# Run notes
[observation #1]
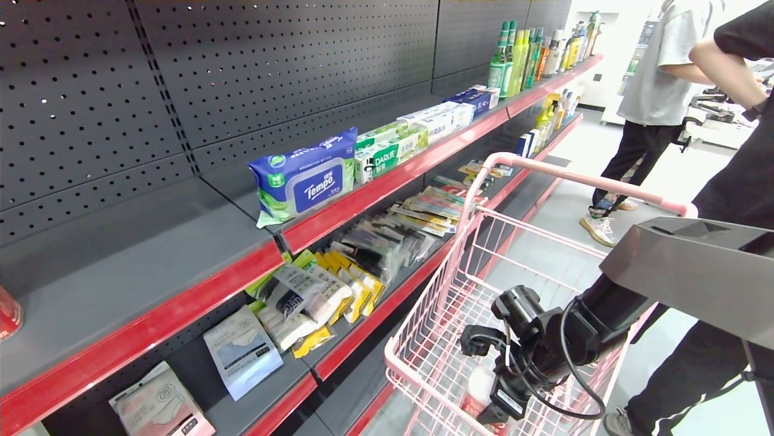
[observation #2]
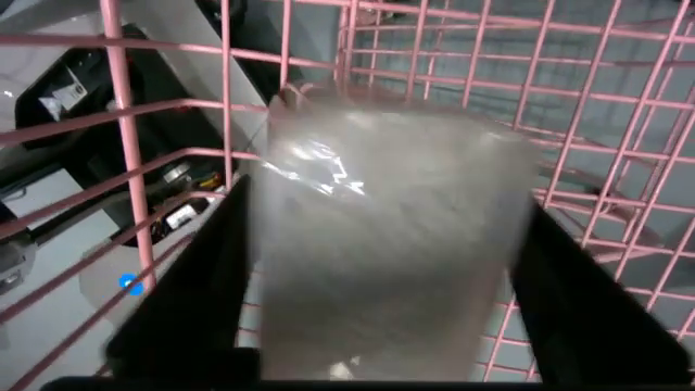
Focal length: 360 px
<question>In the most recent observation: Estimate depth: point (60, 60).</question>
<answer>659 mm.</answer>
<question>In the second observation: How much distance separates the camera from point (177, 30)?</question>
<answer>511 mm.</answer>
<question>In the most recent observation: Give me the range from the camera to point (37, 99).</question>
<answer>708 mm.</answer>
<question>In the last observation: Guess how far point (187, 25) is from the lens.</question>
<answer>508 mm.</answer>
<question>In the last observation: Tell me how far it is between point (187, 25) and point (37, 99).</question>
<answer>431 mm.</answer>
